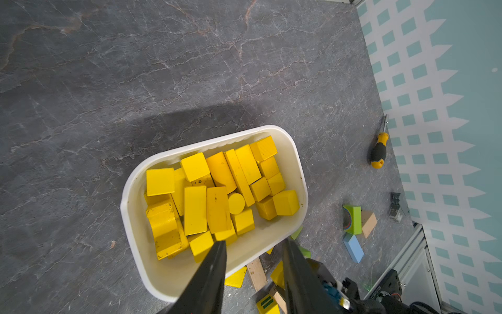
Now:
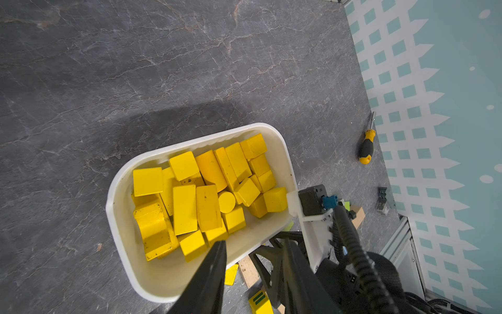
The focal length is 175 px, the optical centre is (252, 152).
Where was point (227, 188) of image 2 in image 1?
[237, 190]
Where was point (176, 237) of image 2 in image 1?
[186, 237]
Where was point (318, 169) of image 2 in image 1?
[328, 173]
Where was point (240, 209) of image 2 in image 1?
[249, 211]
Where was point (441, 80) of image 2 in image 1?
[460, 83]
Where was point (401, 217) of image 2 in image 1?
[415, 224]
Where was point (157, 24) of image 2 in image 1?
[171, 28]
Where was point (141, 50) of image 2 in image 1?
[156, 54]
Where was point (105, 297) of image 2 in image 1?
[117, 294]
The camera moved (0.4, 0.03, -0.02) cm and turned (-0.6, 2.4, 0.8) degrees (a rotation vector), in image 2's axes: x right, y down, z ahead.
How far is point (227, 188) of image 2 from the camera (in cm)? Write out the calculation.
Match in image 1: (237, 190)
Lens distortion: small
With the camera's turn undone = (237, 190) rotated by (0.6, -2.4, -0.8) degrees = (230, 189)
Disparity in x = 230 - 227 = 3 px, too small to triangulate
Estimated depth ~ 28.6 cm
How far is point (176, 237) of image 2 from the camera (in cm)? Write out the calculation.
Match in image 1: (186, 237)
Lens distortion: small, but non-square pixels can throw off triangulation
Estimated depth ~ 24.5 cm
